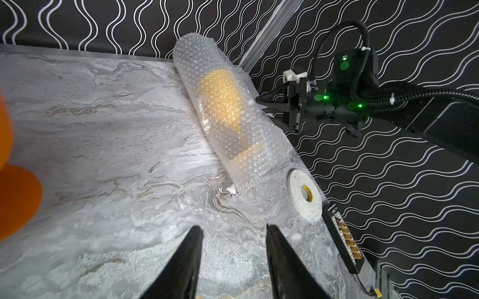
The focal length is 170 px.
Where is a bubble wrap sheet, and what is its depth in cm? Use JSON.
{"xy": [223, 101], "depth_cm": 34.4}
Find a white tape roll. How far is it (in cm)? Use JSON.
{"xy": [303, 191], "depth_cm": 45.9}
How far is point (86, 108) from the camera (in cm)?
24.1
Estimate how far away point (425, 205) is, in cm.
40.3
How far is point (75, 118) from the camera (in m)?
0.228
